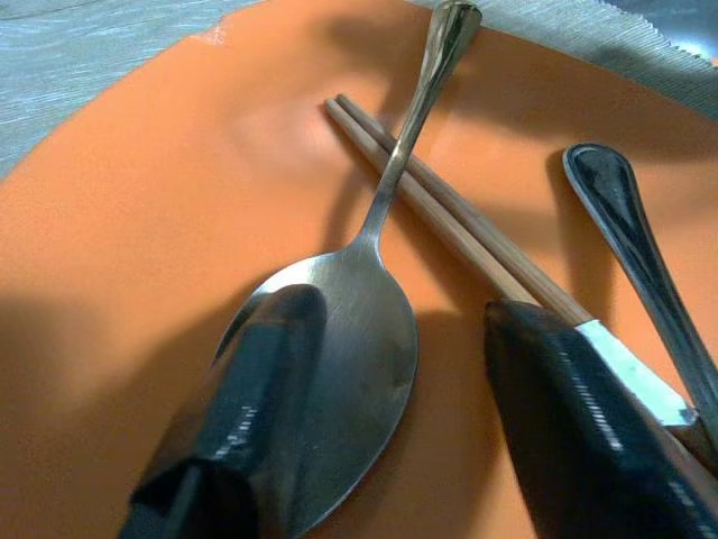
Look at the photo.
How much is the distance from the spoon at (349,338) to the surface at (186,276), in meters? 0.045
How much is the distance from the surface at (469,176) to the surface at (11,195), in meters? 0.130
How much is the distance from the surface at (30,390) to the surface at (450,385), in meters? 0.090
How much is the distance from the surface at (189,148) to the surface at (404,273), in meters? 0.078
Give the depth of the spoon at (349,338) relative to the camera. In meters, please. 0.108
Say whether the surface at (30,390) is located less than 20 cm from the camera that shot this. Yes
